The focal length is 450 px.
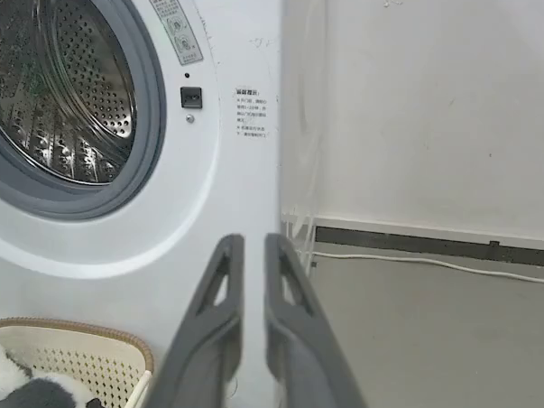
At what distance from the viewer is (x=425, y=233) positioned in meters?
1.02

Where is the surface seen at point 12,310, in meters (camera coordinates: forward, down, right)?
(0.646, 0.163, -0.397)

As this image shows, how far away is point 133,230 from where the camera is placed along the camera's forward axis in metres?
0.55

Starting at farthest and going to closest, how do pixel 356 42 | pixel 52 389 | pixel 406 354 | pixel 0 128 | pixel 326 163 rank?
pixel 326 163
pixel 356 42
pixel 406 354
pixel 0 128
pixel 52 389

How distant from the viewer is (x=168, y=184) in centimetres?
50.7

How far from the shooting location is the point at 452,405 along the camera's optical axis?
689mm

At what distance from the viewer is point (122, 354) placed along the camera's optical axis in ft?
1.98

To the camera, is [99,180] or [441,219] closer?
[99,180]

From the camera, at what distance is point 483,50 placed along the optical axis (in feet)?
2.78

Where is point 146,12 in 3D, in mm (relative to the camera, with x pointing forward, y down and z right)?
(427, -185, -121)

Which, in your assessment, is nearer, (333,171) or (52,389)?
(52,389)

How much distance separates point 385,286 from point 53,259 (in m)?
0.66

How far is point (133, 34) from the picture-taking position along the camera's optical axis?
1.434 ft

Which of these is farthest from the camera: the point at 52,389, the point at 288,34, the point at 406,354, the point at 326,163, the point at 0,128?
the point at 326,163

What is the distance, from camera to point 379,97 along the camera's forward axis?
3.016ft

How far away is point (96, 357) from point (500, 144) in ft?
2.75

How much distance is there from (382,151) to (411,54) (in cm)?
19.9

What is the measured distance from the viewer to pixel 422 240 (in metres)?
1.04

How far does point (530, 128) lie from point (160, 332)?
786 millimetres

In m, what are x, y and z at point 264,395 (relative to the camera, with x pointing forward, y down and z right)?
(0.612, 0.268, -0.010)

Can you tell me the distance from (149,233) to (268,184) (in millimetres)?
177

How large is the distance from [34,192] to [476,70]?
2.606ft

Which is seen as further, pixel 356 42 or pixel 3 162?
pixel 356 42
